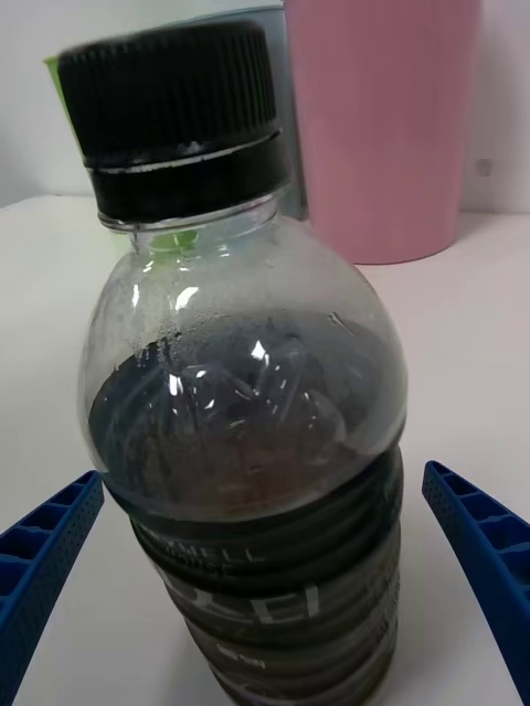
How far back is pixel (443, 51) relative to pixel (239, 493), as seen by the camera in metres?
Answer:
0.25
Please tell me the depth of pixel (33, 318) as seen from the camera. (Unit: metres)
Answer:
0.44
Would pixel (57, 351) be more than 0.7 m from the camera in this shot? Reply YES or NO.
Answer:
NO
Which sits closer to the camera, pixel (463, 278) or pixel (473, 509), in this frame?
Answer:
pixel (473, 509)
